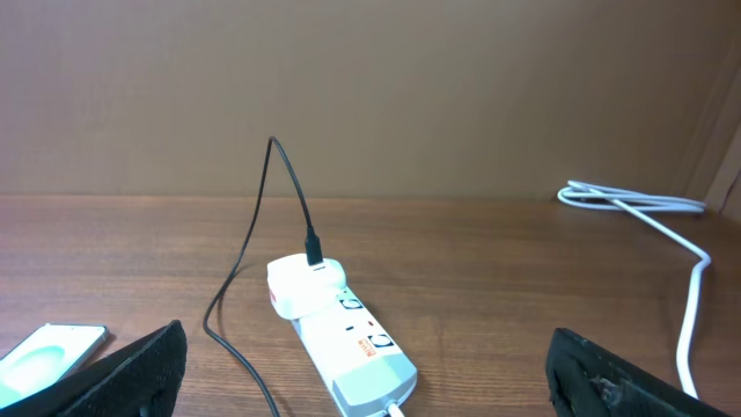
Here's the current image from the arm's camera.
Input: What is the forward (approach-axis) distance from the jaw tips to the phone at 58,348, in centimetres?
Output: around 17.2 cm
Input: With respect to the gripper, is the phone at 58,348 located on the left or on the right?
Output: left
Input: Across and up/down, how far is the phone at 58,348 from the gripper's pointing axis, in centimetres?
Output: left by 27.2 cm; down by 17.7 cm
